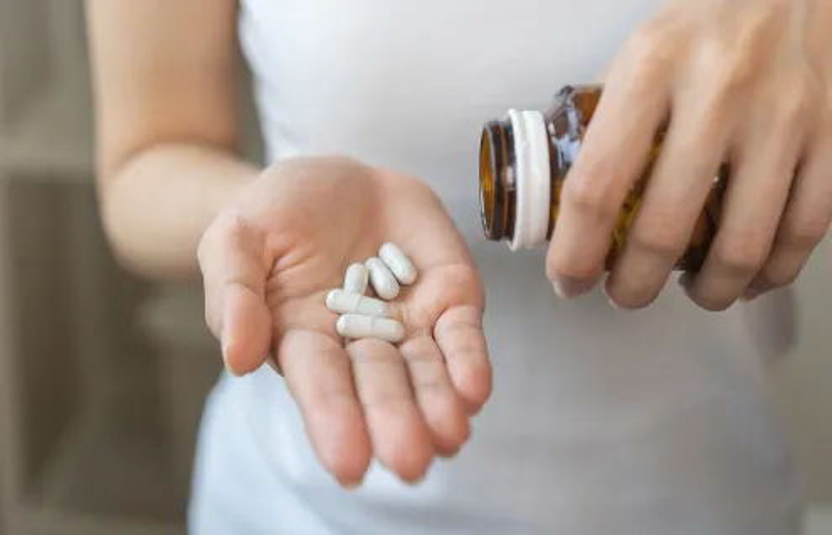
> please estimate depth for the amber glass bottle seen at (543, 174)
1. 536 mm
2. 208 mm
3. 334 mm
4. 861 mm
1.
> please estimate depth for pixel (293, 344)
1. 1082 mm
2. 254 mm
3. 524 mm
3.
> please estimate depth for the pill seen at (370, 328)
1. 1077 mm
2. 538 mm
2.
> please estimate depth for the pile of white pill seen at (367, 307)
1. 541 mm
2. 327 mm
1.
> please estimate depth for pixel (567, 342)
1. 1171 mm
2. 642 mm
2.
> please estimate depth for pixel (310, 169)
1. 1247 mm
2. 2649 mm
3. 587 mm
3.
